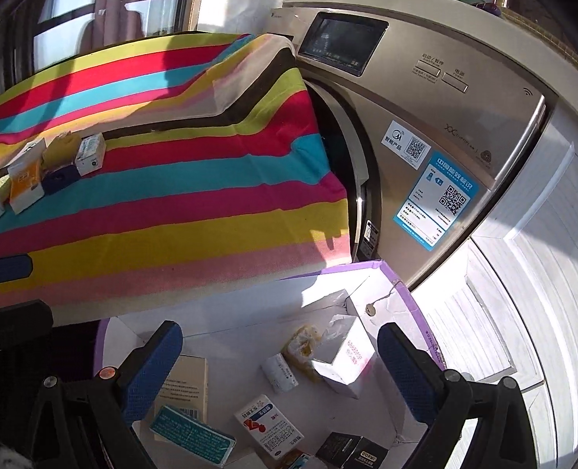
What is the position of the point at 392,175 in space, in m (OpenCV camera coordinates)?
(0.130, -0.076, 0.277)

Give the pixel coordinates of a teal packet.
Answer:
(193,436)

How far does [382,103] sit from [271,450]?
1.339 feet

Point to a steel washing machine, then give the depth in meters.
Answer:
(439, 120), 0.206 meters

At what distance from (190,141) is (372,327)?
356 mm

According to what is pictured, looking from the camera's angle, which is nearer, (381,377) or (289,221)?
(289,221)

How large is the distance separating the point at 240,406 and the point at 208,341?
0.293 feet

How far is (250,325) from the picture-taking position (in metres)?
0.290

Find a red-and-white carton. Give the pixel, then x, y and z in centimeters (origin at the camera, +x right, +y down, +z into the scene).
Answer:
(271, 424), at (-1.5, 18.5, 18.0)

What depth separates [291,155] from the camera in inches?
11.98

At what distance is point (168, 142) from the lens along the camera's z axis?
289 millimetres

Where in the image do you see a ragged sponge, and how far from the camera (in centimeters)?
(302, 346), 25.8 centimeters

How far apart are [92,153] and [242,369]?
321mm

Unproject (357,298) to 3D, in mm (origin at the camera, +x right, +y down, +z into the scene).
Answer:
(95, 87, 310)

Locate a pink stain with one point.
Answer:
(366,369)

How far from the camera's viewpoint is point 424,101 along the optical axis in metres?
0.211

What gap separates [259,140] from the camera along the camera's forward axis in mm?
326

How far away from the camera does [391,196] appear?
11.25 inches

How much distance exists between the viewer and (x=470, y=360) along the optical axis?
266mm

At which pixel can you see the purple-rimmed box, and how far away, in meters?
[396, 299], 0.250 meters

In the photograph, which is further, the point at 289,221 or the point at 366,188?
the point at 366,188

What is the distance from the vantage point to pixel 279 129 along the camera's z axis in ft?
1.045

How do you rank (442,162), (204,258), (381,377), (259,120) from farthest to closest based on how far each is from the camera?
(259,120) > (381,377) > (442,162) > (204,258)
